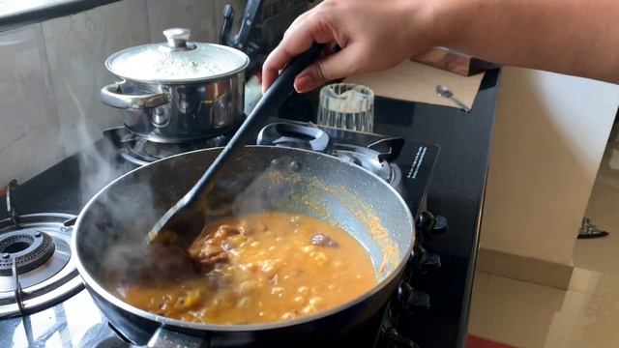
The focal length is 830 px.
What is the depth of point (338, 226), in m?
0.95
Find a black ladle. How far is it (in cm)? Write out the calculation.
Pixel: (260, 113)
Opposite edges: (148, 243), (316, 43)
Span in the image = √((316 - 148)² + (243 - 43)²) = 261 px
Actual span ≈ 25.9 cm
Distance = focal length · actual span / span in the image = 830 · 25.9 / 261 = 82.4 cm
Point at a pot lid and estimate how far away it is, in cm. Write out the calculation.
Pixel: (177, 60)
Opposite edges: (105, 62), (249, 58)
Span in the image = √((249 - 105)² + (62 - 58)²) = 144 px
Actual span ≈ 16.5 cm
Distance = focal length · actual span / span in the image = 830 · 16.5 / 144 = 95.1 cm
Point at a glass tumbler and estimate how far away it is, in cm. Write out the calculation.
Pixel: (346, 107)
Opposite edges: (319, 101), (373, 113)
Span in the image = √((373 - 319)² + (113 - 101)²) = 55 px
Actual span ≈ 7.7 cm
Distance = focal length · actual span / span in the image = 830 · 7.7 / 55 = 116.2 cm
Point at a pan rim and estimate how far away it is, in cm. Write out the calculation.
Pixel: (236, 328)
Opposite edges: (79, 273), (410, 255)
Span in the image = √((410 - 79)² + (273 - 255)²) = 331 px
Actual span ≈ 27.1 cm
Distance = focal length · actual span / span in the image = 830 · 27.1 / 331 = 68.0 cm
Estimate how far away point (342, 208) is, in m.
0.94
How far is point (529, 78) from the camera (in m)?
1.52
